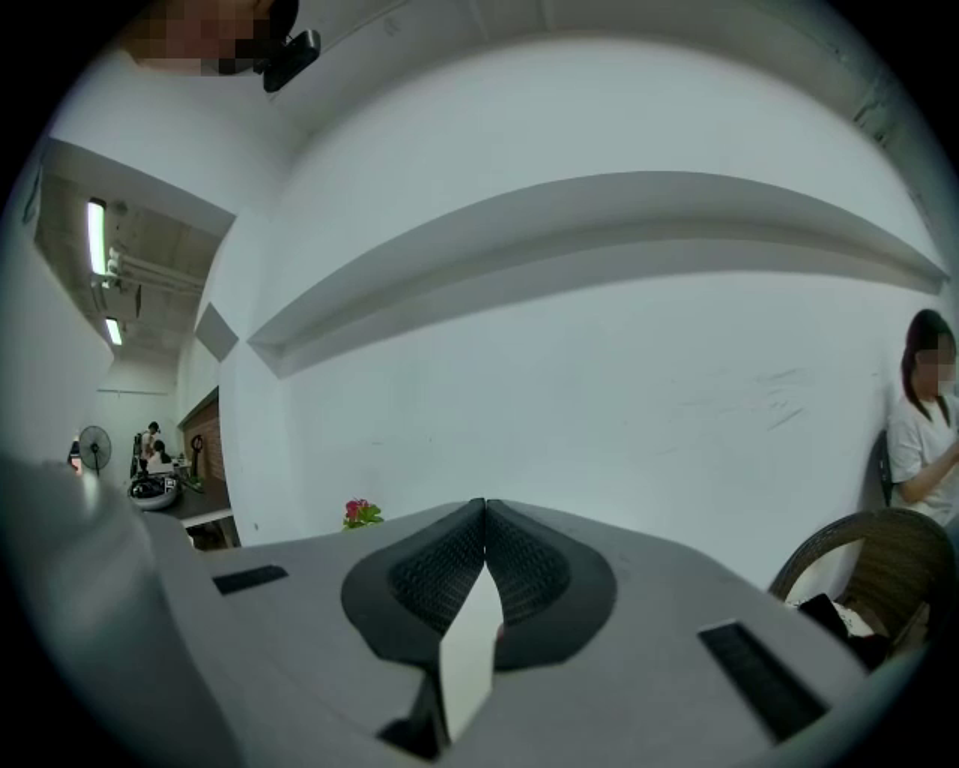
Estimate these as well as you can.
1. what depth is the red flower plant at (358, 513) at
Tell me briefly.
Maybe 47.7 cm.
